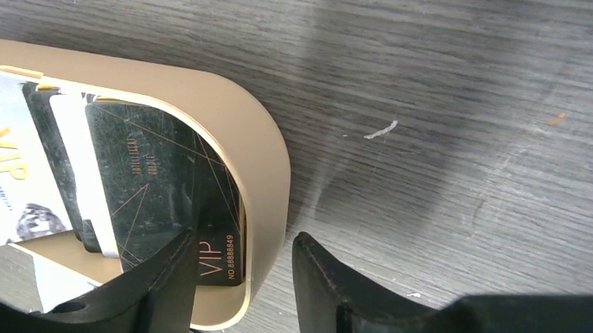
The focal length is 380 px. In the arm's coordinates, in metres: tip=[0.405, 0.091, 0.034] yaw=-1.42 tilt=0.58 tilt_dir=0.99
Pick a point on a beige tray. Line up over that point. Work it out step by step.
Beige tray: pixel (197, 96)
Going straight down, the gripper lands at: (244, 236)
Error right in the image ~ -0.010 m
Error up in the image ~ 0.058 m
Image right, in the arm's axes = (cos(yaw), sin(yaw)) = (cos(-1.42), sin(-1.42)) = (0.150, -0.989)
Image up, in the arm's axes = (-sin(yaw), cos(yaw)) = (0.989, 0.150)
Move = error right * image right + error up * image up = -0.010 * (0.150, -0.989) + 0.058 * (0.989, 0.150) = (0.056, 0.019) m
Goal = tip + move = (0.405, 0.091) + (0.056, 0.019) = (0.461, 0.110) m
Distance to move = sqrt(0.056**2 + 0.019**2) = 0.059 m
Already lined up (within 0.02 m)? 0.059 >= 0.02, so no
